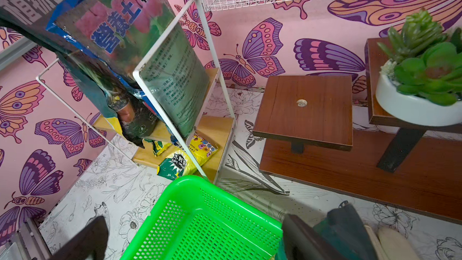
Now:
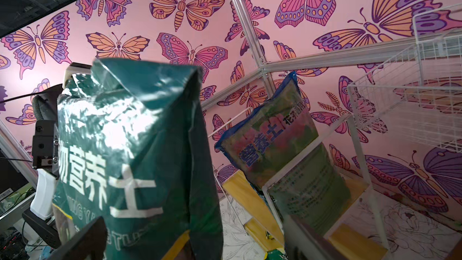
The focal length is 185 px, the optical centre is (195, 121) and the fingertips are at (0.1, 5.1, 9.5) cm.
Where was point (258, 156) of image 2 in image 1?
[119, 39]
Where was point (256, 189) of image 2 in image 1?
[128, 83]
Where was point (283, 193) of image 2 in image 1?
[157, 78]
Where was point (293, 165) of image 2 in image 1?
[159, 43]
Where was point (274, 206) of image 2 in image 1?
[152, 96]
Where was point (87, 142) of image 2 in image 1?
out of view
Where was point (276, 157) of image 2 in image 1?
[141, 41]
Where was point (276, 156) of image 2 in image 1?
[140, 40]
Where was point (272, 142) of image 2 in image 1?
[132, 24]
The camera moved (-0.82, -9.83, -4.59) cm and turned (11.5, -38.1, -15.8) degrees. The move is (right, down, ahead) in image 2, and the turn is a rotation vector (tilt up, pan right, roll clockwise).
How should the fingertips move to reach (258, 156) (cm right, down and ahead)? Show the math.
Same point in image 1: (119, 39)
Lens distortion: small, but non-square pixels can throw off triangulation
Depth by eye ~ 29.7 cm
Right of the camera ~ 10.1 cm
Down from the camera ~ 5.2 cm
From the fingertips = (right, down, depth) - fingertips = (10.1, 5.2, 29.7) - (0.1, 5.1, 9.5) = (10.0, 0.1, 20.2) cm
Would closing now pinch that exact spot? no
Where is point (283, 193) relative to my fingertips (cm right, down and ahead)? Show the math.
Same point in image 1: (157, 78)
Lens distortion: small, but non-square pixels can throw off triangulation
Depth by eye ~ 28.6 cm
Right of the camera ~ 13.7 cm
Down from the camera ~ 10.4 cm
From the fingertips = (right, down, depth) - fingertips = (13.7, 10.4, 28.6) - (0.1, 5.1, 9.5) = (13.6, 5.3, 19.1) cm
Would closing now pinch that exact spot? no
